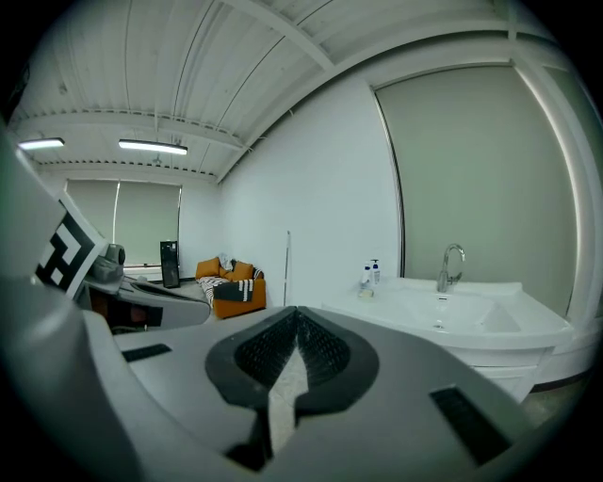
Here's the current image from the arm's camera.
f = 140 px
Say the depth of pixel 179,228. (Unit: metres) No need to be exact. 3.0 meters
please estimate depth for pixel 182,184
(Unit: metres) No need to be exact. 3.0 meters
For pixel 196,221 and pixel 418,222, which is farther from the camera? pixel 196,221
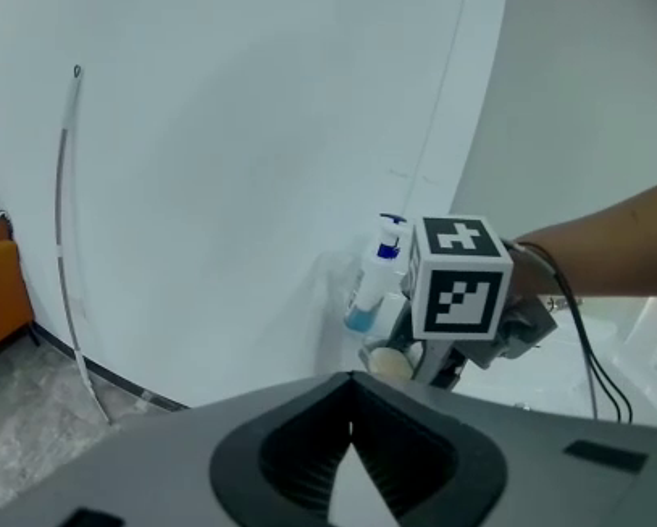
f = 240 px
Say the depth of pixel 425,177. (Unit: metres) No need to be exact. 0.4 meters
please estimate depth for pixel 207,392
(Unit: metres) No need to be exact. 0.7 meters
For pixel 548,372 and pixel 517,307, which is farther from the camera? pixel 548,372
